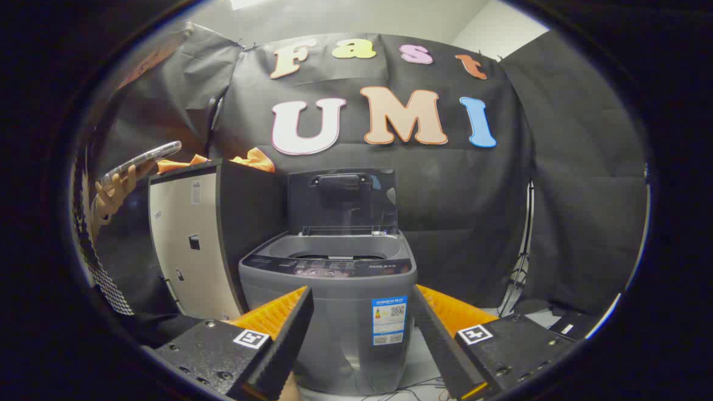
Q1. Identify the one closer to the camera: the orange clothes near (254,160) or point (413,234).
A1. orange clothes near (254,160)

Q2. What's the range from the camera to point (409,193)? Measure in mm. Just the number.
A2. 707

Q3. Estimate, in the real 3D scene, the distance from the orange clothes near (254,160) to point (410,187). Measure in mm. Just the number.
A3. 559

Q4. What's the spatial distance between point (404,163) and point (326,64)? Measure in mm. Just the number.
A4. 648

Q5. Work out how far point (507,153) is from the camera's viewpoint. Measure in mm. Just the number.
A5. 702

